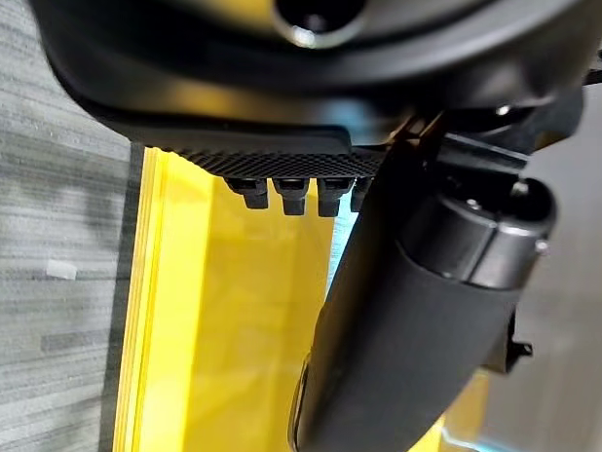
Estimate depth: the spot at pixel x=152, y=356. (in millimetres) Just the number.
427
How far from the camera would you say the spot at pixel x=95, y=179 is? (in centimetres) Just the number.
52.4
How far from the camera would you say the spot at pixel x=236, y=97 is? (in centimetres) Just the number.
5.1
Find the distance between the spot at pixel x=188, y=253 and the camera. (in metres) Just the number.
0.449
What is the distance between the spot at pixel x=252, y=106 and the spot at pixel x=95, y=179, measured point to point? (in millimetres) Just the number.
587
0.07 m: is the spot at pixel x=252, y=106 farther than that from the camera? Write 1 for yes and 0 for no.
0
